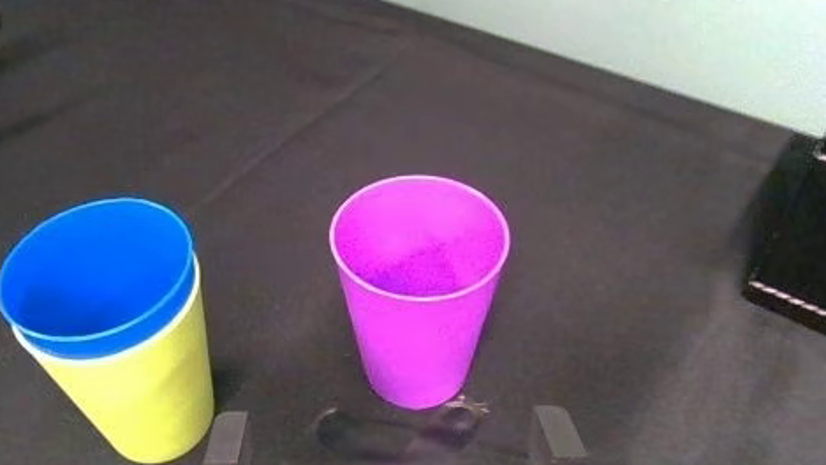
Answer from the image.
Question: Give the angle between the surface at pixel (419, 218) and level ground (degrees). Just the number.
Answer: 83

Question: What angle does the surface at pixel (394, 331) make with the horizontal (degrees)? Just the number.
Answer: 82

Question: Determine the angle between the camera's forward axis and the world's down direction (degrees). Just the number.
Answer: 45

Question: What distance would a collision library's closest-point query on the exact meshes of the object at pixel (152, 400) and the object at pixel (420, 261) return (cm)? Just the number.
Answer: 4.7

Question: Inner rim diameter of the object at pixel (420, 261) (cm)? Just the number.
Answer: 6.0

